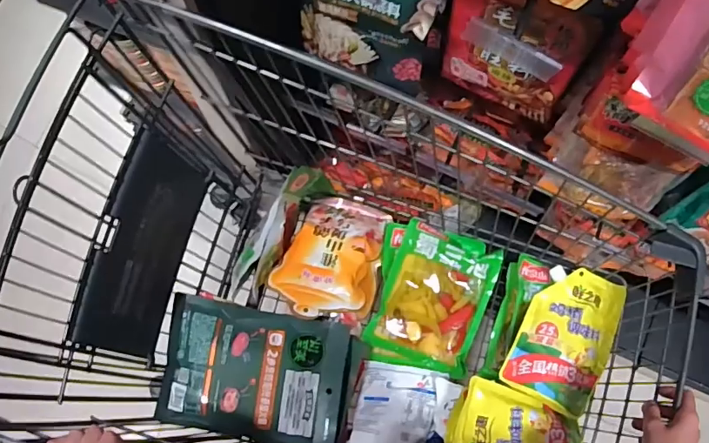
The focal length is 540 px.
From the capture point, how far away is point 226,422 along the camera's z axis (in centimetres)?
66.4

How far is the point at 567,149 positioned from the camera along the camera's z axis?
614 millimetres

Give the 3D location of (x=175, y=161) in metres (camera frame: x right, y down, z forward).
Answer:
(-0.229, -0.077, 0.651)

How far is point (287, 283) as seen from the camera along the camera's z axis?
745 mm

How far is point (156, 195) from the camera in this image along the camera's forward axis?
2.059 ft

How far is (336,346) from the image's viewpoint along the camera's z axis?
709 mm

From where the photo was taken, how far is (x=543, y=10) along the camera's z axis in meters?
0.557

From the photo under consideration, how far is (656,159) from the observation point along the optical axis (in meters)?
0.572

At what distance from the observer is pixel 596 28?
1.788ft

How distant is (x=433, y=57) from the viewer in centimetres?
77.9
